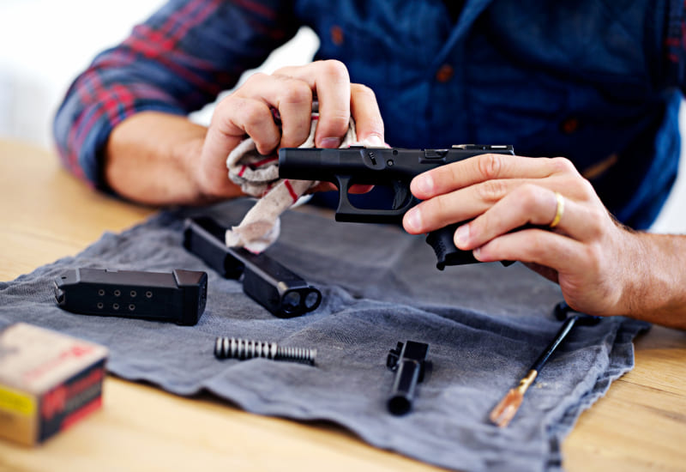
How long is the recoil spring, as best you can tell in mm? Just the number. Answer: 63
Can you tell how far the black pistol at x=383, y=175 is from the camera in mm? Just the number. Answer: 610
